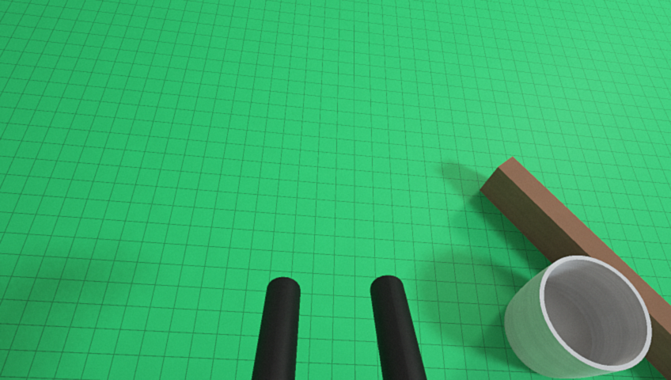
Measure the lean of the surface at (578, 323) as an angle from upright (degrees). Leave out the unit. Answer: 90
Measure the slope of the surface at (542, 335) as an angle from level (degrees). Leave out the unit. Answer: 89
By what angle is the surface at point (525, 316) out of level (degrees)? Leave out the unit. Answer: 88
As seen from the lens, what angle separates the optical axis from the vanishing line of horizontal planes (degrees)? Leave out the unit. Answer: 59
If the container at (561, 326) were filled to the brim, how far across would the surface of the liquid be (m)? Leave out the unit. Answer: 0.041
